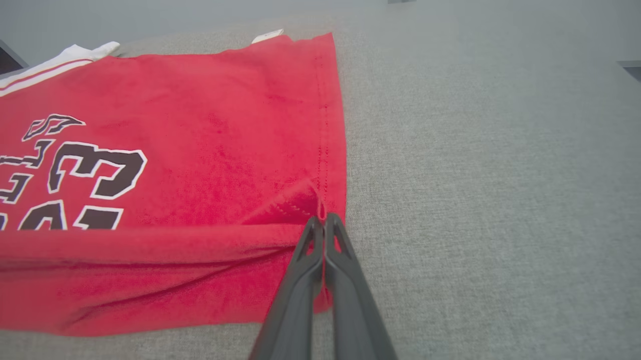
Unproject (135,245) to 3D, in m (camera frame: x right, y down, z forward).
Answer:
(-0.089, 0.021, 0.119)

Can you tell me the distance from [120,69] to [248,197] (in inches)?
7.72

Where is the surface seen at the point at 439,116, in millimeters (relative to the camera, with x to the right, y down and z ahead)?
(84, -60, 173)

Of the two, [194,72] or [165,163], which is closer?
[165,163]

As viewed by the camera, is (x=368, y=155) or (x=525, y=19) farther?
(x=525, y=19)

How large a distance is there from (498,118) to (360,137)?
9.7cm

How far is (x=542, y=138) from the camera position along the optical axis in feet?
0.514

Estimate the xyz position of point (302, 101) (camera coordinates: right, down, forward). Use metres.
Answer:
(-0.013, -0.075, 0.185)

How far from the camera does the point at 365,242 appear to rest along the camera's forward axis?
0.132m

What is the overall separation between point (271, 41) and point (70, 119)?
0.179 m

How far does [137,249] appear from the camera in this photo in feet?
0.393

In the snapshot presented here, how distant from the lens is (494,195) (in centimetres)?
13.9

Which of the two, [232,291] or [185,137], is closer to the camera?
[232,291]

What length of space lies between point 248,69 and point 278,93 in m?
0.038

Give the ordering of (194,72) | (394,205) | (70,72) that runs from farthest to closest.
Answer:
(70,72) → (194,72) → (394,205)

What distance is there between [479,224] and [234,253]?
0.420 feet

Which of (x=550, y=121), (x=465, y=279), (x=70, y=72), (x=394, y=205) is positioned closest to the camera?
(x=465, y=279)

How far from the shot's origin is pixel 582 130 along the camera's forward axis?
15.8 cm

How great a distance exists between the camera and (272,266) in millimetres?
127

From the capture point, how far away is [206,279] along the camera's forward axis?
12.9cm

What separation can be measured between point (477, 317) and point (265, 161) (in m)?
0.142

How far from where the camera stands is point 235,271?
0.421 ft

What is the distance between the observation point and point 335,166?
15.5 centimetres
